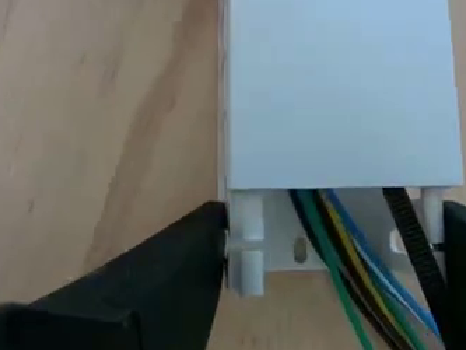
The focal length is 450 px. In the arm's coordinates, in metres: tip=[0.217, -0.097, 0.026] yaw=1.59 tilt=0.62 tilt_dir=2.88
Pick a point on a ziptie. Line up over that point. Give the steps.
Ziptie: pixel (412, 241)
Where the gripper would land: (310, 222)
Error right in the image ≈ 0.015 m
Error up in the image ≈ -0.005 m
Image right, in the arm's axes = (cos(yaw), sin(yaw)) = (cos(1.59), sin(1.59)) = (-0.019, 1.000)
Image up, in the arm's axes = (-sin(yaw), cos(yaw)) = (-1.000, -0.019)
Move = error right × image right + error up × image up = 0.015 × (-0.019, 1.000) + (-0.005) × (-1.000, -0.019) = (0.005, 0.015) m
Goal = tip + move = (0.217, -0.097) + (0.005, 0.015) = (0.222, -0.082) m
Length of the move = √(0.005² + 0.015²) = 0.016 m
Lined up before the move (within 0.02 m)? 0.016 < 0.02, so yes
